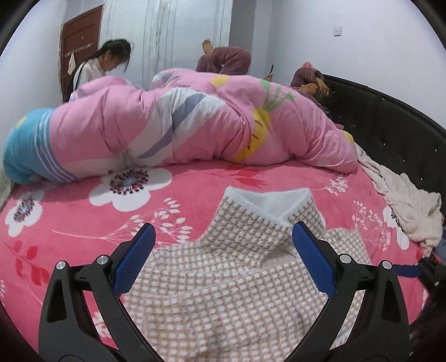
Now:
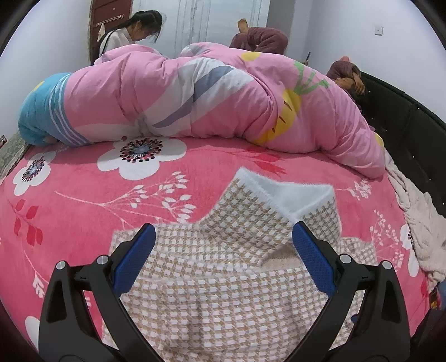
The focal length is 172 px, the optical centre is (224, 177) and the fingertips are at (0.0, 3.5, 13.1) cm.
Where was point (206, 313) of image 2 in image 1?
[225, 315]
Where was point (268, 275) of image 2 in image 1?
[268, 272]
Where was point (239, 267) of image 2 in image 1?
[242, 271]
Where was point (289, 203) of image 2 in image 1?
[274, 209]
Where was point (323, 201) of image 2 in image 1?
[303, 202]
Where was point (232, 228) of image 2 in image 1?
[230, 239]
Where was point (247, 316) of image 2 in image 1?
[260, 309]
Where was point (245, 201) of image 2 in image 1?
[236, 214]
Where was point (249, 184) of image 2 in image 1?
[237, 199]
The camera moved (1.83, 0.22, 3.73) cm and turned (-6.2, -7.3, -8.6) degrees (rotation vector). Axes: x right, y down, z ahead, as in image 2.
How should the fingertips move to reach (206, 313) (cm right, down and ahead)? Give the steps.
Match in image 1: (225, 315)
Lens distortion: noticeable, but triangulation still works here
Corrected for the turn = (225, 315) rotated by (6.2, 7.3, 8.6) degrees = (228, 287)
Parallax in y = 287 - 313 = -26 px
Pixels from centre = 287 - 177 = 110 px
Depth = (focal length * move down - pixels from centre * move ahead) / parallax = (172 * 0.22 - 110 * 3.73) / (-26) = (37.84 - 410.3) / (-26) = -372.46 / (-26) = 14.3 cm
Right of the camera ≈ -1.9 cm
Down from the camera ≈ 15.0 cm
Offset = (right, down, depth) - fingertips = (-1.9, 15.0, 14.3) - (0.0, 3.5, 13.1) = (-1.9, 11.5, 1.2) cm
Between the fingers? no
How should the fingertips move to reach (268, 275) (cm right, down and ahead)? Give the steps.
Match in image 1: (268, 272)
Lens distortion: too large to triangulate
Estimated depth ≈ 18.5 cm
Right of the camera ≈ 5.5 cm
Down from the camera ≈ 12.4 cm
Offset = (right, down, depth) - fingertips = (5.5, 12.4, 18.5) - (0.0, 3.5, 13.1) = (5.5, 8.9, 5.4) cm
Between the fingers? no
